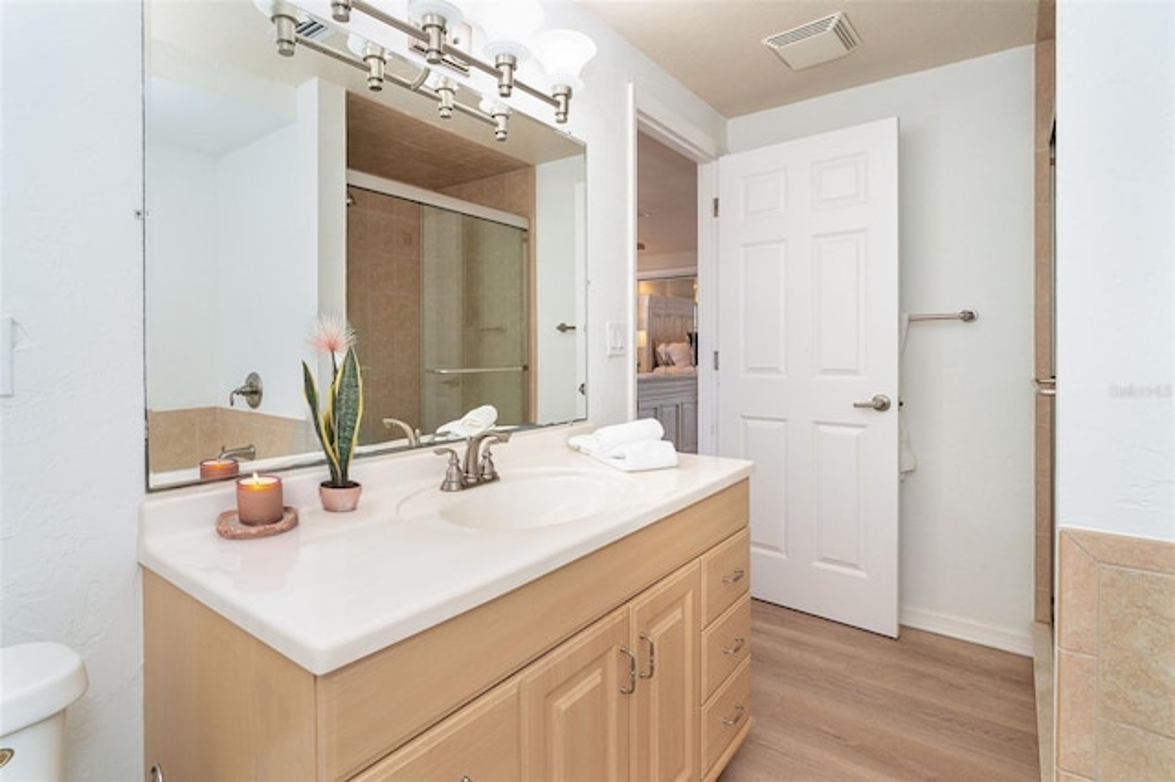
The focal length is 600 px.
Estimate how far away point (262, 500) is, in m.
0.982
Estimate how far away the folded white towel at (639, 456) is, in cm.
153.3
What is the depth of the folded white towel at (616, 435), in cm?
162.8
